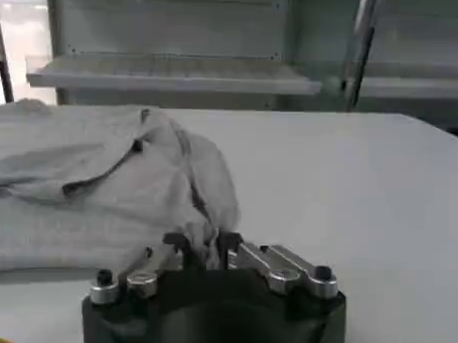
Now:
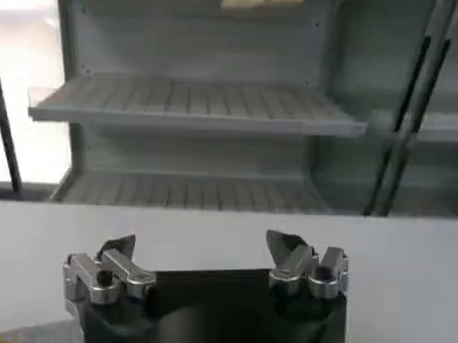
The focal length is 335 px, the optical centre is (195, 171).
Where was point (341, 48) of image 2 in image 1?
[298, 25]
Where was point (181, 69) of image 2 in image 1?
[159, 47]
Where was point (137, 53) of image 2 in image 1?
[119, 32]
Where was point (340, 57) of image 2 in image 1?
[297, 33]
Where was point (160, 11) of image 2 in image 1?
out of view
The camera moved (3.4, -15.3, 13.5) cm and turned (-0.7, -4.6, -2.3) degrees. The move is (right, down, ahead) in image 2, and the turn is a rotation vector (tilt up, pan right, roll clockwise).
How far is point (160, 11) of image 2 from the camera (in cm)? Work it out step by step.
Match in image 1: out of view, so can't triangulate
Depth ≈ 111.2 cm
